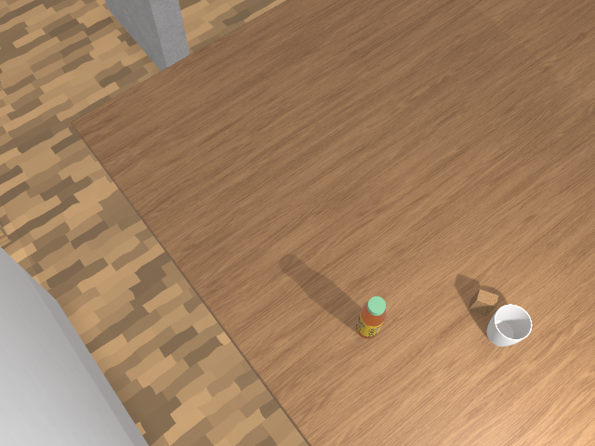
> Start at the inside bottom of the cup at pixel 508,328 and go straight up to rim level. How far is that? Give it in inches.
2.7 inches
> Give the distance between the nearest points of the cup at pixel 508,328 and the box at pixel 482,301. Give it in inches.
0.3 inches
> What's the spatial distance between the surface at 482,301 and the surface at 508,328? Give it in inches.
3.4 inches
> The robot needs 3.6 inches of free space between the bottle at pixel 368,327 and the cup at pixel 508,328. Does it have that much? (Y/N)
Y
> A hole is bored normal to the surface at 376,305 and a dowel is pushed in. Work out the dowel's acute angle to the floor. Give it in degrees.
90 deg
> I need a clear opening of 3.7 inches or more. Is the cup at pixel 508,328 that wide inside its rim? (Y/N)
N
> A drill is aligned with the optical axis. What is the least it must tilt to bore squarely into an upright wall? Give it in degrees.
64 deg
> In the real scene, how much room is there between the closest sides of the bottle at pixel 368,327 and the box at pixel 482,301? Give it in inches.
6.9 inches
